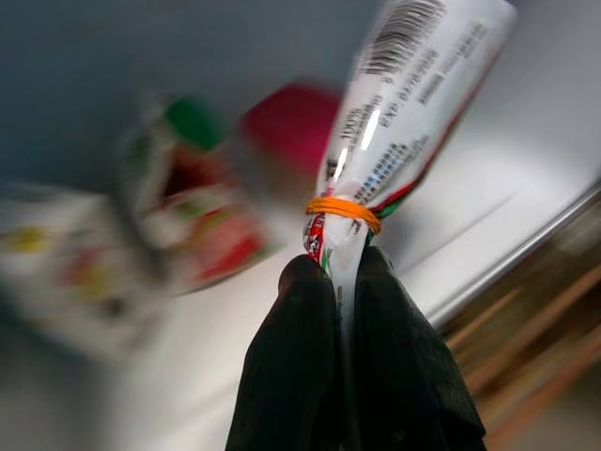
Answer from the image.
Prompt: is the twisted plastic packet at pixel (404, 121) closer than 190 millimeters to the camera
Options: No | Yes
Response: Yes

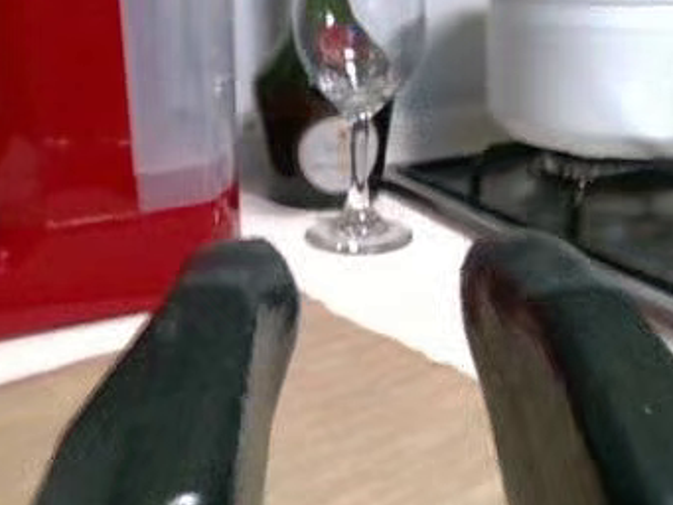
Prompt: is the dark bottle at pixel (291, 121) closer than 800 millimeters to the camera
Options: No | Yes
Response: Yes

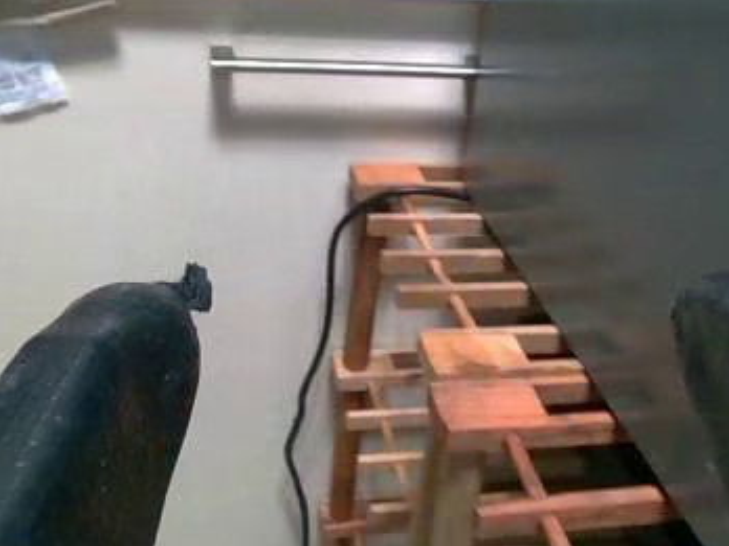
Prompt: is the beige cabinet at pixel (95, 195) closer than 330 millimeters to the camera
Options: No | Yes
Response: No

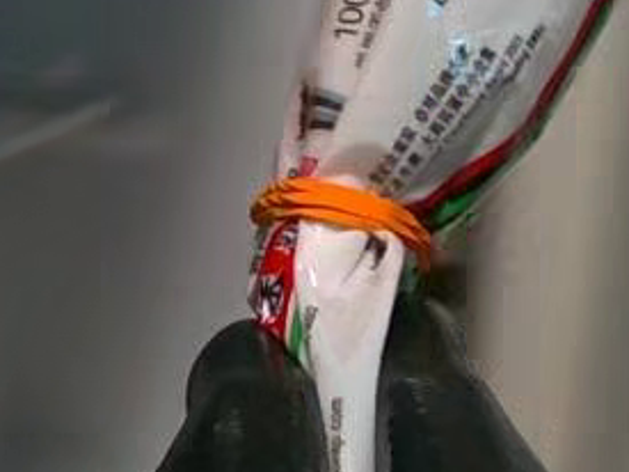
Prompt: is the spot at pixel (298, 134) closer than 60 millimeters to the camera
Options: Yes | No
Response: No

